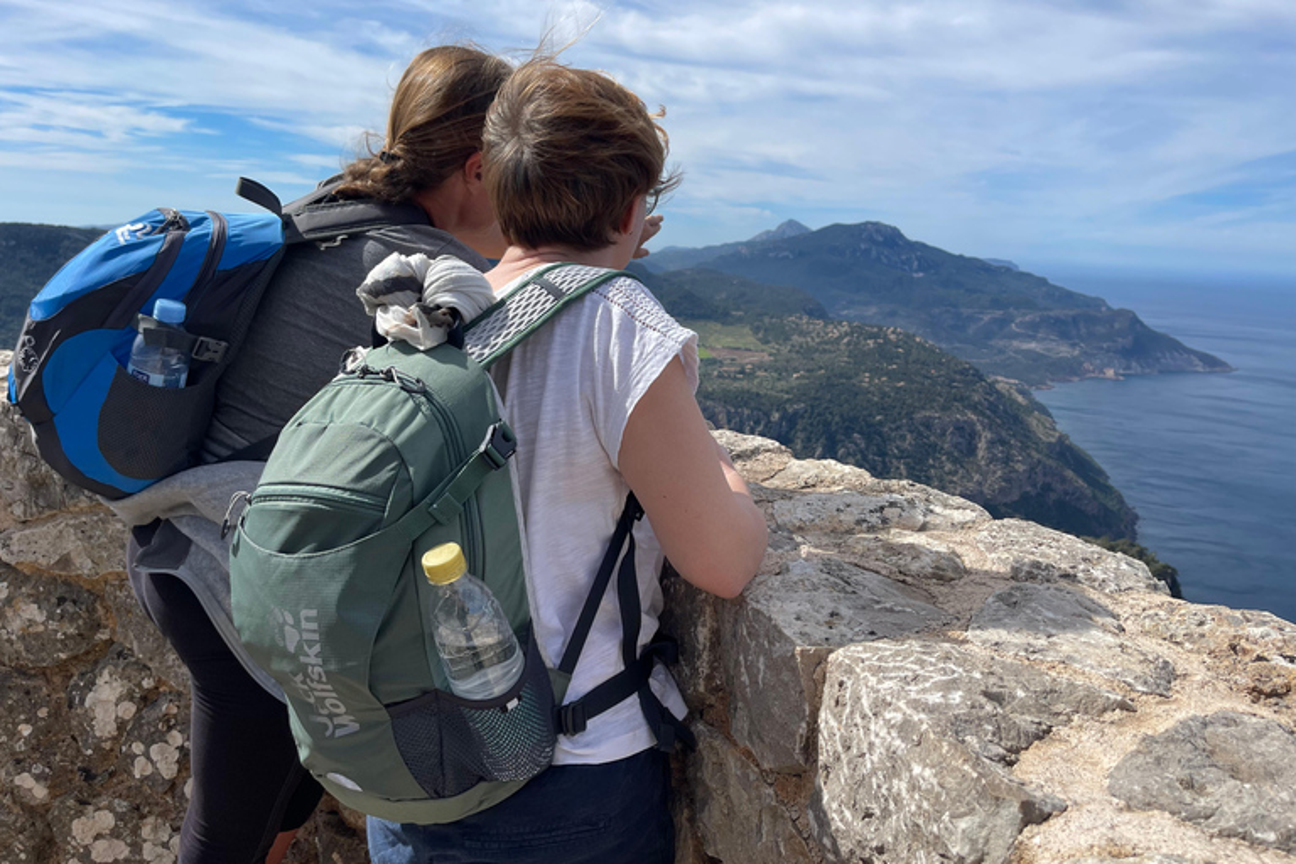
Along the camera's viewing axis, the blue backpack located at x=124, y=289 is 1.19 meters out.
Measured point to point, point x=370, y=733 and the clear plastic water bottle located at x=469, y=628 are 0.15 meters apart.
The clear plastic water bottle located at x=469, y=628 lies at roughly 0.98 meters from the camera.
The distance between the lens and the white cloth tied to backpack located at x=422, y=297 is 1.05 meters.
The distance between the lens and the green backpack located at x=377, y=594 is 0.94 meters.
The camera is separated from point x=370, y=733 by 0.99 meters.
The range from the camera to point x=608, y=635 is 1.12 meters.
